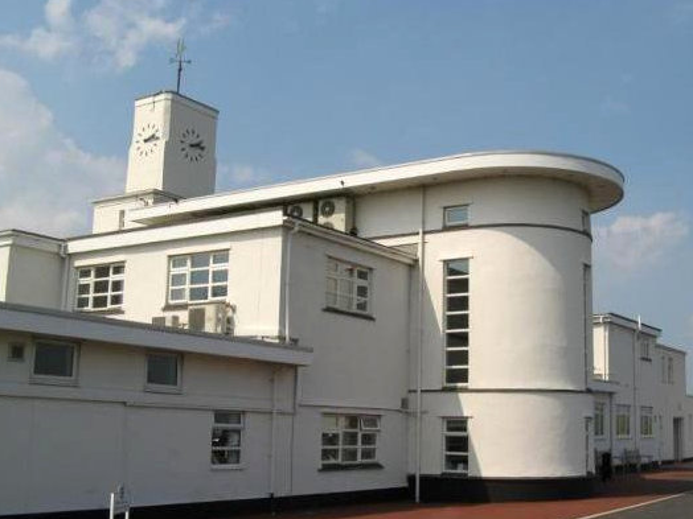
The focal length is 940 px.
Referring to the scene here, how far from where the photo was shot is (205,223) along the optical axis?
23.1 metres

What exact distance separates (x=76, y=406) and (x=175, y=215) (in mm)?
12521

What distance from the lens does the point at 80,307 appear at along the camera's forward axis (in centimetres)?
2611

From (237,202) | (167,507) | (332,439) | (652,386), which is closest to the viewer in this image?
(167,507)

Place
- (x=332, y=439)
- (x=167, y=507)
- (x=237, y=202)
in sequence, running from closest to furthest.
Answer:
(x=167, y=507), (x=332, y=439), (x=237, y=202)

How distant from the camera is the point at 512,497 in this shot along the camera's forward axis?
23.9 m

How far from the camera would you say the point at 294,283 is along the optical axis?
21.9 meters

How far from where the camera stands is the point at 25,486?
15.7 metres

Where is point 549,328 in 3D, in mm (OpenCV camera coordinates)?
(5384, 1824, 24747)

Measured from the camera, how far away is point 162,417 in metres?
18.3

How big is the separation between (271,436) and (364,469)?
3.86m

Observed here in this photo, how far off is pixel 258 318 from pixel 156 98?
52.7ft

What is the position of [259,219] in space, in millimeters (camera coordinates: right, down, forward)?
(-2033, -933, 22117)

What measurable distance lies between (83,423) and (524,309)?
12.4 m

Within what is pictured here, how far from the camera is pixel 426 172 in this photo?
25204mm

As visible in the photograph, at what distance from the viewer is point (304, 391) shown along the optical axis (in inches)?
860

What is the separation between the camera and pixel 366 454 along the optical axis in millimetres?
24027

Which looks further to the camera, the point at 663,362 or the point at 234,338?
the point at 663,362

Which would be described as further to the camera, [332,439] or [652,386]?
[652,386]

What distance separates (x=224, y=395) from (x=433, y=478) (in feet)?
25.4

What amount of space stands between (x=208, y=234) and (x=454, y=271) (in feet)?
22.7

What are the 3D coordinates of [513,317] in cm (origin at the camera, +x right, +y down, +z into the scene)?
(442, 154, 2468)

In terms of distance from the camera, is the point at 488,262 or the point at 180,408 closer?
the point at 180,408
